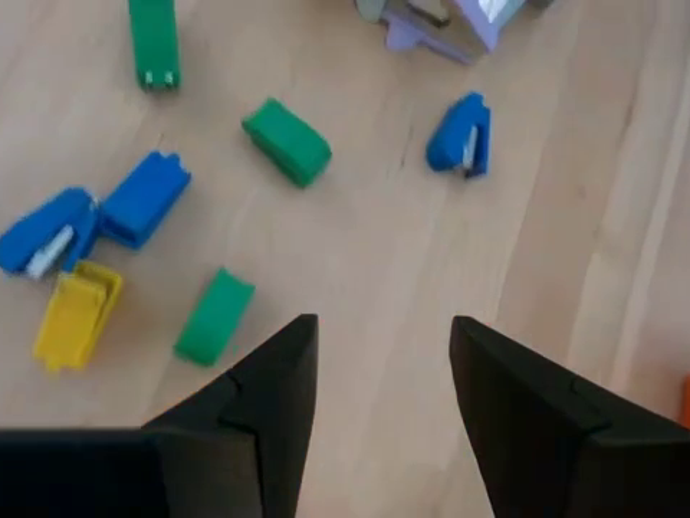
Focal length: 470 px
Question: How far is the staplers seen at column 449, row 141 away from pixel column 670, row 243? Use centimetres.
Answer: 16.3 centimetres.

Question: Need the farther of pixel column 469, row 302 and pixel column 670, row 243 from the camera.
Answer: Pixel column 670, row 243.

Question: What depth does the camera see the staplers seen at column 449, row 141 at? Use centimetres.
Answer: 22.0 centimetres.

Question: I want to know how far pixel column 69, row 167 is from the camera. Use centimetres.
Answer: 18.4 centimetres.

